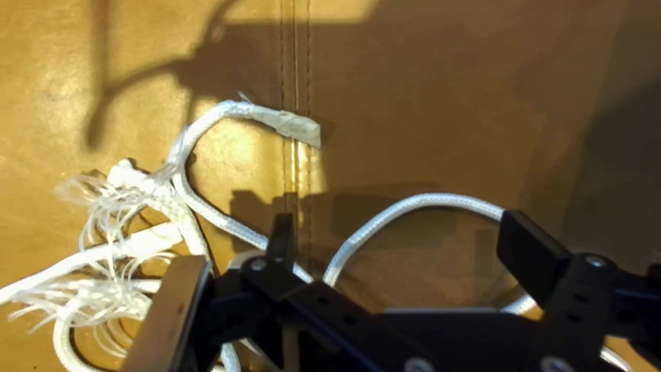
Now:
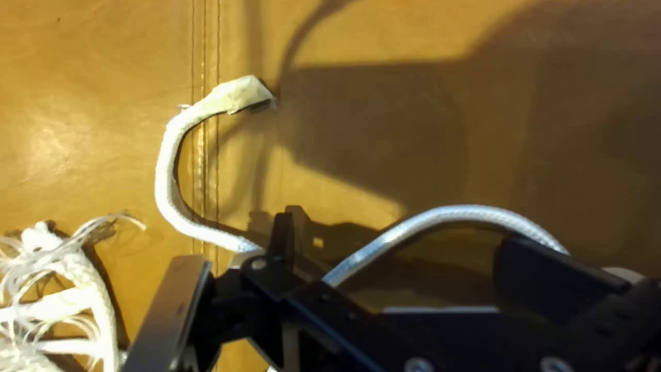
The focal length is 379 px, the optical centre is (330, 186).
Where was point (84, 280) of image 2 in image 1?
[179, 214]
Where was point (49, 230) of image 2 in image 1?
[134, 167]
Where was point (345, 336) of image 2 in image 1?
on the gripper
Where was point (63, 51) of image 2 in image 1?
out of view
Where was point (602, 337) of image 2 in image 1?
on the gripper
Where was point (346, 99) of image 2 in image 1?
[439, 27]
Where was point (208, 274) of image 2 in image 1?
on the gripper
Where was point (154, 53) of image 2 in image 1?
out of view
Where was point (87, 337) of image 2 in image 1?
hidden
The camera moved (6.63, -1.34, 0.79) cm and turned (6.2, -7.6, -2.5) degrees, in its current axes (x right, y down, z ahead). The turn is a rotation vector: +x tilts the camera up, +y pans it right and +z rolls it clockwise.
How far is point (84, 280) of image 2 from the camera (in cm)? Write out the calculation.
In image 1: (179, 214)
Lens distortion: small
With the camera's turn undone = (179, 214) rotated by (-6.2, 7.6, 2.5) degrees = (231, 248)
Shift in x = 231 - 84 = 147 px
Pixels from centre = 231 - 330 = -99 px
Depth = (focal length * move right - pixels from centre * move ahead) / shift = (379 * 6.63 - (-99) * 0.79) / 147 = (2512.77 - (-78.21)) / 147 = 2590.98 / 147 = 17.6 cm
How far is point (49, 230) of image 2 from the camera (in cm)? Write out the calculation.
In image 1: (134, 167)
Lens distortion: small
With the camera's turn undone = (134, 167) rotated by (-6.2, 7.6, 2.5) degrees = (194, 201)
Shift in x = 194 - 49 = 145 px
Pixels from centre = 194 - 330 = -136 px
Depth = (focal length * move right - pixels from centre * move ahead) / shift = (379 * 6.63 - (-136) * 0.79) / 145 = (2512.77 - (-107.44)) / 145 = 2620.21 / 145 = 18.1 cm
